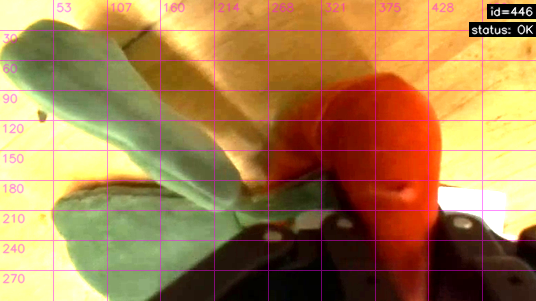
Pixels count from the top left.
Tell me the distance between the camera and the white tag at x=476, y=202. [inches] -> 8.0 in.
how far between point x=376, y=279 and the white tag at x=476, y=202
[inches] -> 4.8 in.
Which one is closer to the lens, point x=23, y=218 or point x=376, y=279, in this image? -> Point x=376, y=279.
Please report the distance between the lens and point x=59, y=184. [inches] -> 8.5 in.
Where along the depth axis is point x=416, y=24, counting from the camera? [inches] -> 7.0 in.
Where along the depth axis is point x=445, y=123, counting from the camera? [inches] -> 7.5 in.
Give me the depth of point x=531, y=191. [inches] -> 7.8 in.
